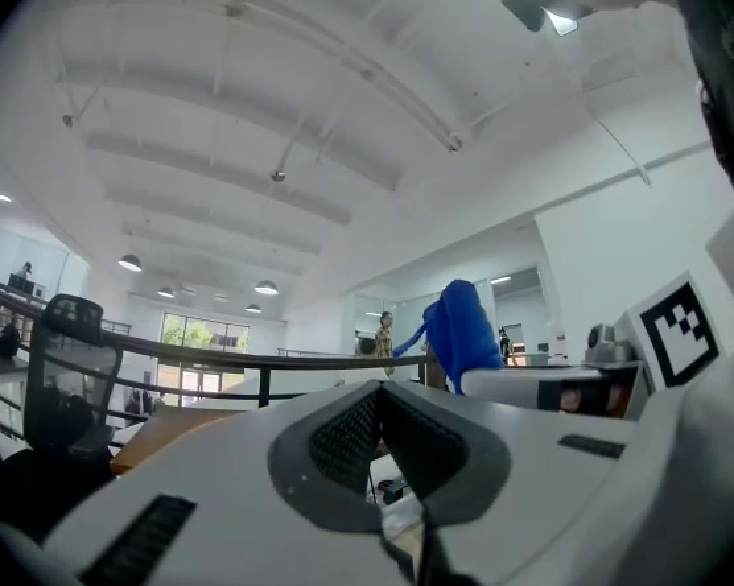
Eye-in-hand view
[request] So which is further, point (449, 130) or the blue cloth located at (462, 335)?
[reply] point (449, 130)
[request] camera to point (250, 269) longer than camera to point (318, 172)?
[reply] yes
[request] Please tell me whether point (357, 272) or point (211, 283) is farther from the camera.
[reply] point (211, 283)
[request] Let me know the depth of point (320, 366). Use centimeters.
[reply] 123
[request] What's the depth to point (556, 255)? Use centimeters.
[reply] 118
